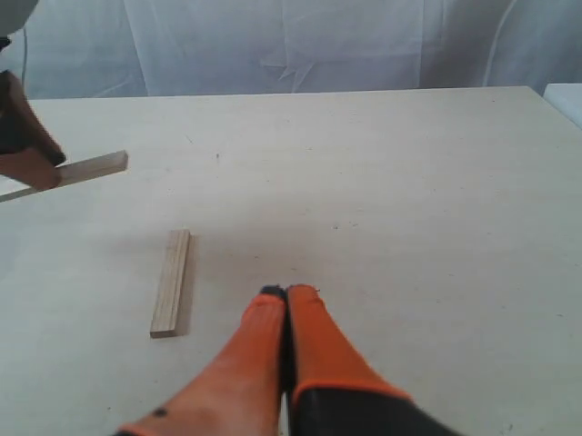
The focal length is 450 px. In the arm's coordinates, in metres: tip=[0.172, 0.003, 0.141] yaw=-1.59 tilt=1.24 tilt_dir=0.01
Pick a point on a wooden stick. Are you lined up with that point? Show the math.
Wooden stick: pixel (165, 322)
Spot straight below the gripper: below the image
Offset right in the image: about -0.095 m
Offset up in the image: about 0.121 m
Image right, in the arm's axes = (cos(yaw), sin(yaw)) = (cos(-1.59), sin(-1.59)) = (-0.019, -1.000)
Image up, in the arm's axes = (-sin(yaw), cos(yaw)) = (1.000, -0.019)
Move = offset right * image right + offset up * image up = -0.095 * (-0.019, -1.000) + 0.121 * (1.000, -0.019) = (0.123, 0.093) m
New position = tip + move = (0.172, 0.003) + (0.123, 0.093) = (0.295, 0.096) m
Length of the move = sqrt(0.123^2 + 0.093^2) = 0.154 m
Lined up (within 0.02 m)? 0.154 >= 0.02, so no
